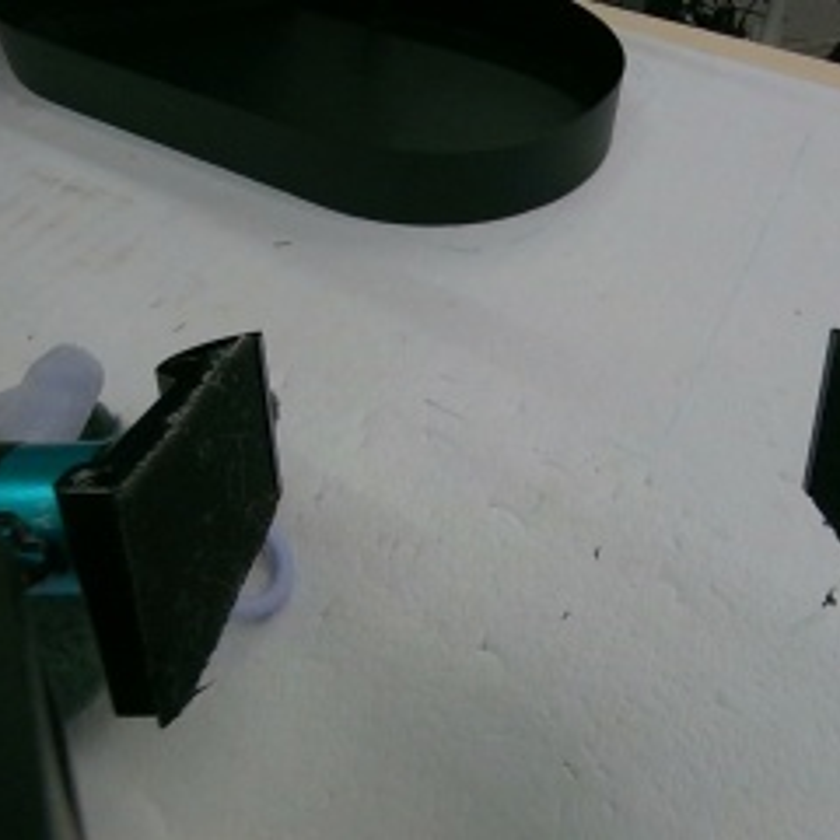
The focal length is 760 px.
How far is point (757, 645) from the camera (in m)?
0.174
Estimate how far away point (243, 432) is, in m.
0.101
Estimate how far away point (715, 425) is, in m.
0.215
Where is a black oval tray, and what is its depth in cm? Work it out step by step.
Pixel: (418, 113)
Edges: (89, 112), (614, 112)
Apparent size = 614 - 89 = 525 px
Actual size ≈ 21.1 cm
Distance = focal length * actual size / apparent size = 760 * 21.1 / 525 = 30.5 cm
